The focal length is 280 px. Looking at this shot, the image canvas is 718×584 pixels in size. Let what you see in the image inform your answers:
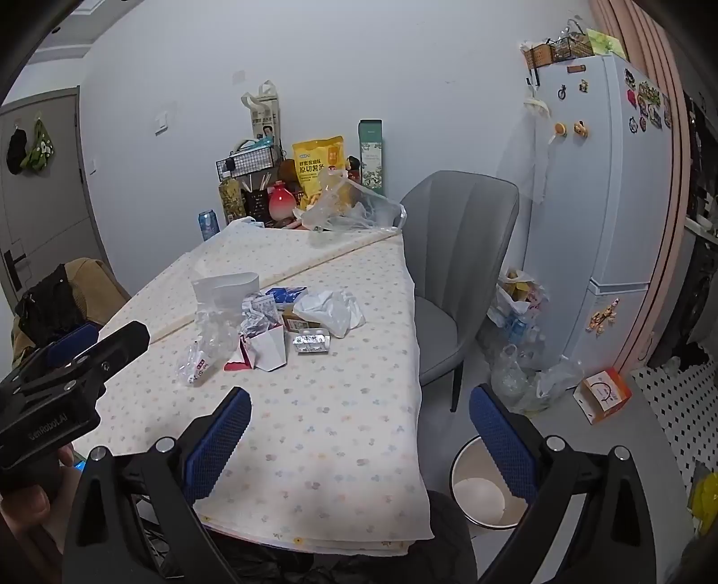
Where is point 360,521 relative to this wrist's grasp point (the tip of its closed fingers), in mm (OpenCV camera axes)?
(0, 136, 46)

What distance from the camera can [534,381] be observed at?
2.921 ft

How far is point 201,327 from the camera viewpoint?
35.3 centimetres

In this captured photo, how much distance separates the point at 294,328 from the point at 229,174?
0.823 metres

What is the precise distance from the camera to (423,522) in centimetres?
17.5

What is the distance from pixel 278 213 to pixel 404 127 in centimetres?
62.4

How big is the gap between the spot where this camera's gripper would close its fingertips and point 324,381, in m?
0.193

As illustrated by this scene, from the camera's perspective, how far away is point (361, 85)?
2.800 ft

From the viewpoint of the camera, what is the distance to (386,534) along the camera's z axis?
0.164m

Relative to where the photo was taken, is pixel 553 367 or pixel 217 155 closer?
pixel 553 367

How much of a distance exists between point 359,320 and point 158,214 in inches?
57.54

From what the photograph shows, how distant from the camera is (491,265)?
625 mm

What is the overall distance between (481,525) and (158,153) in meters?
1.874

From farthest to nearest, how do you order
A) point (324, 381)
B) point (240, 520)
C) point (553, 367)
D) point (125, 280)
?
1. point (125, 280)
2. point (553, 367)
3. point (324, 381)
4. point (240, 520)

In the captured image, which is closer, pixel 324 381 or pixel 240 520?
pixel 240 520

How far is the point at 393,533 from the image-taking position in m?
0.164

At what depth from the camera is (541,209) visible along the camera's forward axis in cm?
97.8

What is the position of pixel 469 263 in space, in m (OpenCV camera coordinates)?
(0.324, -0.133, 0.761)

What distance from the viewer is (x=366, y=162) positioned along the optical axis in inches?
38.54

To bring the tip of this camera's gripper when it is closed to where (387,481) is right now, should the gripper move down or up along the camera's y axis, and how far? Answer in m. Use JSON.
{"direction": "down", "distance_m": 0.114}

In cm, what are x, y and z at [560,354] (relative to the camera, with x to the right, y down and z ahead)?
(86.6, 19.7, 94.3)

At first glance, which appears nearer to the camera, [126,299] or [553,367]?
[126,299]

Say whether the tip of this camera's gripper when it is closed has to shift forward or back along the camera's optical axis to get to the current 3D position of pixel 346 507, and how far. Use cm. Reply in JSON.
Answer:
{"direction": "forward", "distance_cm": 5.7}

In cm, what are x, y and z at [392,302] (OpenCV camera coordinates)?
(5.3, -0.9, 43.8)

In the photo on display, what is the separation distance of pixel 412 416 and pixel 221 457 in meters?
0.224

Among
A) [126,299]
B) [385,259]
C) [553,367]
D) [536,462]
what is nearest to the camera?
[536,462]
